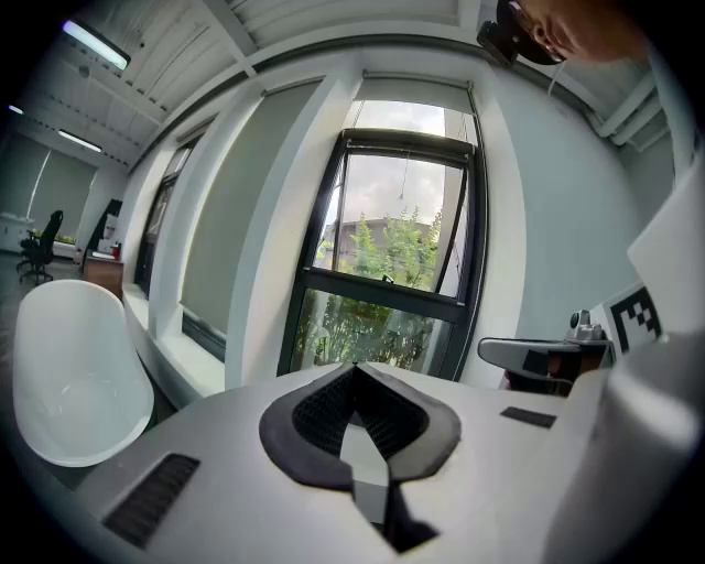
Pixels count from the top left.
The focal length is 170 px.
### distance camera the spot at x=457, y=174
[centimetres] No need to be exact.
It's about 75 centimetres away.

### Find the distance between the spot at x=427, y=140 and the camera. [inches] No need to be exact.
Its depth is about 26 inches.

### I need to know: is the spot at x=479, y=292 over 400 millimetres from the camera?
Yes.

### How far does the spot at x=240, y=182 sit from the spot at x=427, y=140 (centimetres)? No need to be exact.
Just about 105 centimetres.

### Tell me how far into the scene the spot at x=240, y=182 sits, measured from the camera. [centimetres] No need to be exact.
77 centimetres.

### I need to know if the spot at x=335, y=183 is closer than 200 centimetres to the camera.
Yes.

